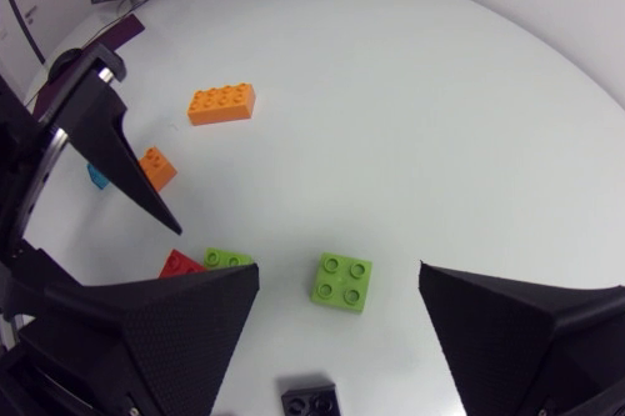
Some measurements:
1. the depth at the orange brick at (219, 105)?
23.8 centimetres
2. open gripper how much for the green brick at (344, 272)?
3.0 centimetres
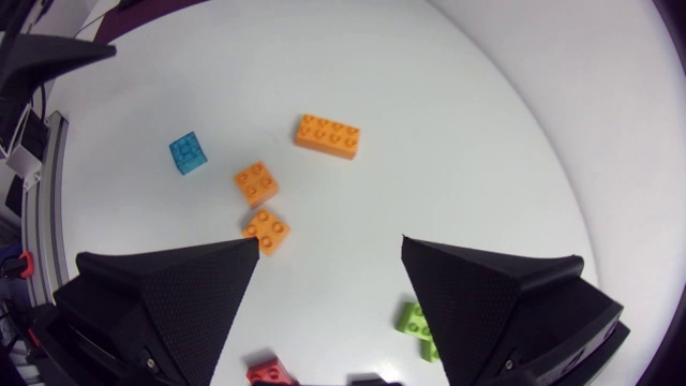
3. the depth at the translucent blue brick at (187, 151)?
21.1 centimetres
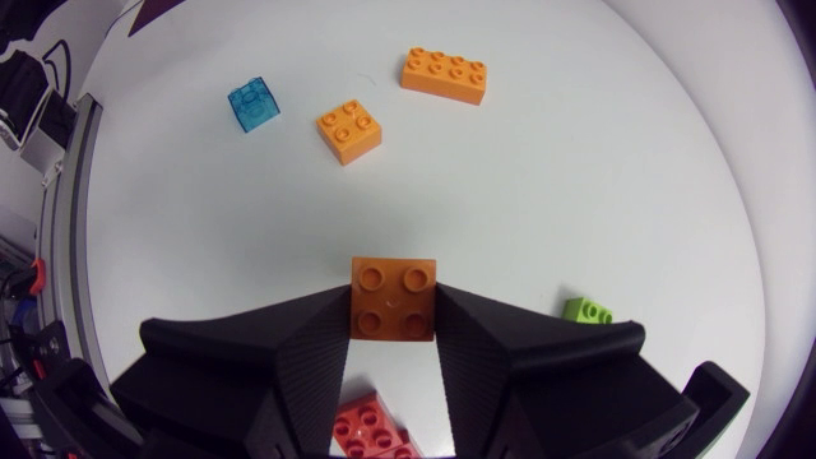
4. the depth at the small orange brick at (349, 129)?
17.2 centimetres
